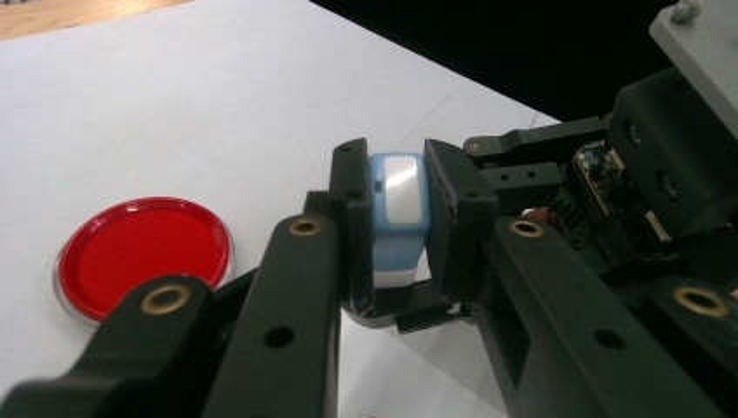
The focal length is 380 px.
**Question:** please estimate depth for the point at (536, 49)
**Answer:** I'd estimate 24.8 inches.

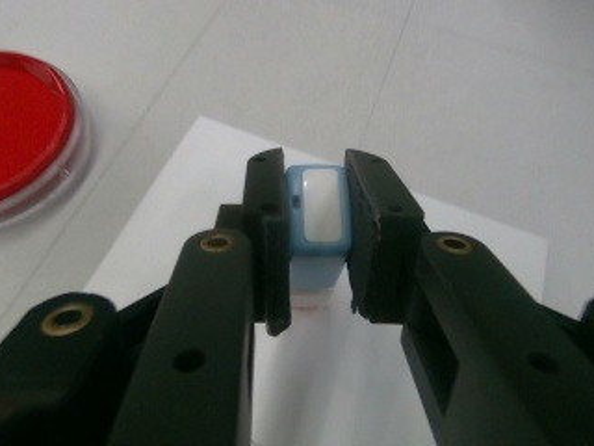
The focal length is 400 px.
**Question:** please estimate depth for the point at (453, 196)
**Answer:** I'd estimate 6.4 inches.

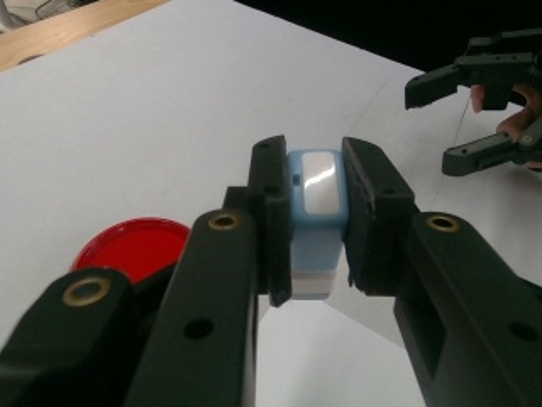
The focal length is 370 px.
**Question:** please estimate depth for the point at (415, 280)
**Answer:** I'd estimate 3.1 inches.

